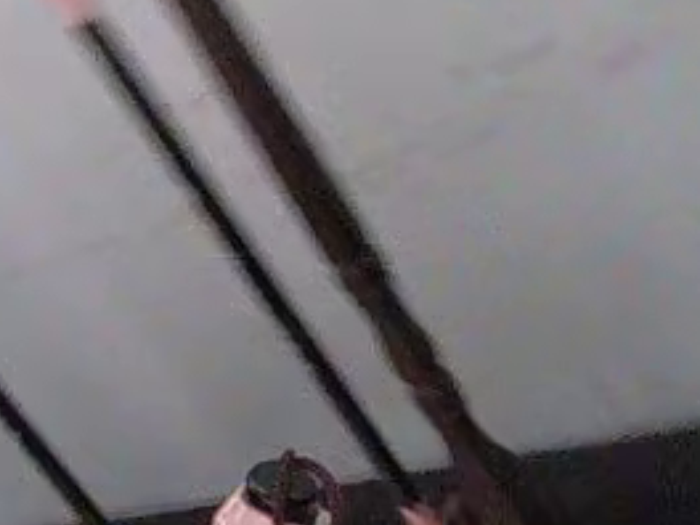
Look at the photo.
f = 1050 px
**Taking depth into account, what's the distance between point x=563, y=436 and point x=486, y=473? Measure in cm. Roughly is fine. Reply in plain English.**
It comes to 23 centimeters.

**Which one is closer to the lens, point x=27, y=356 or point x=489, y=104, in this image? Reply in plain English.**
Point x=489, y=104 is the nearer one.

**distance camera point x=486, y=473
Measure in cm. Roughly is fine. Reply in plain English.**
It's 28 centimeters away.

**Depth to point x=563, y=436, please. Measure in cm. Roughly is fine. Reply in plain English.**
About 50 centimeters.

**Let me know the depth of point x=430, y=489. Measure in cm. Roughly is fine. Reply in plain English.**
Depth: 53 centimeters.

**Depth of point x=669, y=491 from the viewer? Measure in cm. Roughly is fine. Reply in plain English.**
The camera is 45 centimeters from point x=669, y=491.

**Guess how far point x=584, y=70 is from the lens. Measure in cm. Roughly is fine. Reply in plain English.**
Roughly 39 centimeters from the viewpoint.

